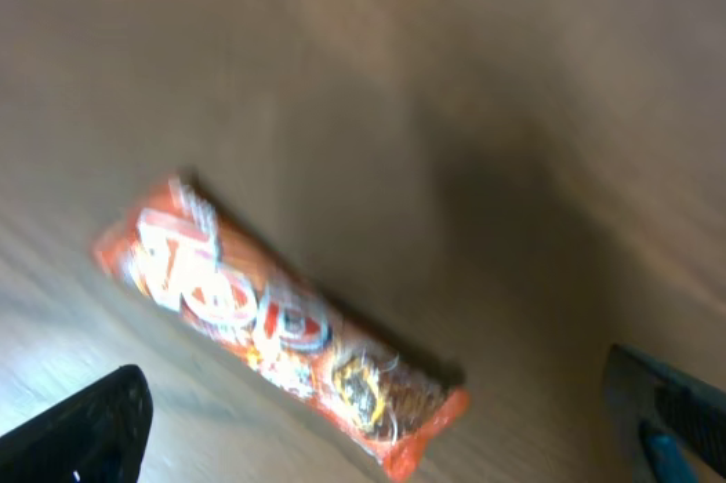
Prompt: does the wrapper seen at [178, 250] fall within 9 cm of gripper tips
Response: No

